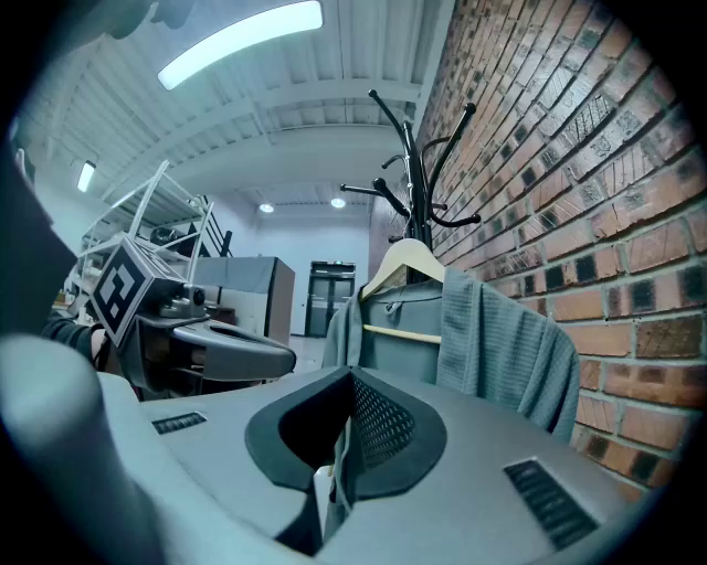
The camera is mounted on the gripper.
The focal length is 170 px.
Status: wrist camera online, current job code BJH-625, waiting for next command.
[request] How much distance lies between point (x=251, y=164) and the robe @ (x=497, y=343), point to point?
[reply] 9.0 ft
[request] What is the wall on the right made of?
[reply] Bricks
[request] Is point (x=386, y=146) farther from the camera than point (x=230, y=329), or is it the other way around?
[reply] point (x=386, y=146)
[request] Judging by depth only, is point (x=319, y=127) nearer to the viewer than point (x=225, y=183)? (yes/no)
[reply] yes
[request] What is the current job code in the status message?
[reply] The current job code is BJH-625.
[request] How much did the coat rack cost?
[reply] The photo can't show what the coat rack cost.
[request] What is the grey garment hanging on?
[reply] The grey garment is on a light-coloured hanger.
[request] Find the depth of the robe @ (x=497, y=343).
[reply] 0.5 ft
